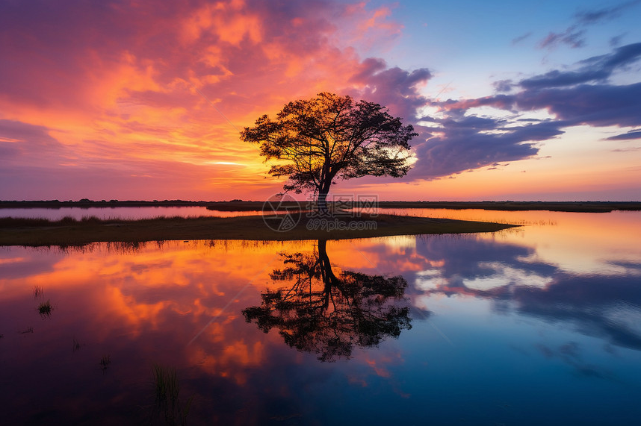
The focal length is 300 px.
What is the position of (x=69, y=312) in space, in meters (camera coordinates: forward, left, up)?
(11.09, 9.17, -3.67)

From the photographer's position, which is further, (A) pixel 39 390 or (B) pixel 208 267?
(B) pixel 208 267

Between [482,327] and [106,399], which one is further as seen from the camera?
[482,327]

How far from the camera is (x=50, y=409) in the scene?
228 inches

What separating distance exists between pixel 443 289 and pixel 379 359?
7923 millimetres

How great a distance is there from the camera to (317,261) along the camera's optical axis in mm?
20452

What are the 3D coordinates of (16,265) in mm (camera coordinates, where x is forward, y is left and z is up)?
(19269, 19317, -3383)

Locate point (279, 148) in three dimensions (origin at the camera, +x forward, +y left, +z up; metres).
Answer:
(42.01, 5.74, 8.89)

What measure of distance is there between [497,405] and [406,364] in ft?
6.94

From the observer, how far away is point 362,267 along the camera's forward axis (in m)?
18.7

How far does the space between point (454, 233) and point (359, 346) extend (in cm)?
3269

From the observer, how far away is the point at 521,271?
17.9 meters

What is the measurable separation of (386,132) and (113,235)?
35.7 metres

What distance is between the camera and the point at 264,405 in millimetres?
6018

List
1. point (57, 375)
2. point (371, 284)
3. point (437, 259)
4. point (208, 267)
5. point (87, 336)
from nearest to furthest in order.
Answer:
point (57, 375), point (87, 336), point (371, 284), point (208, 267), point (437, 259)

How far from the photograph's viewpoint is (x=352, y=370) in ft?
23.8

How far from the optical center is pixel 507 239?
3203cm

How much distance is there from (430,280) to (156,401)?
13.4 m

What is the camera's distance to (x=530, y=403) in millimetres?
6087

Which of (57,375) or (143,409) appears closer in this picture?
(143,409)

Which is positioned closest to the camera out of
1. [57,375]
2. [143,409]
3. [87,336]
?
[143,409]

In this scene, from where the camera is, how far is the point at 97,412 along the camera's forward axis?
18.7ft

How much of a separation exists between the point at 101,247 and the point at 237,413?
1051 inches
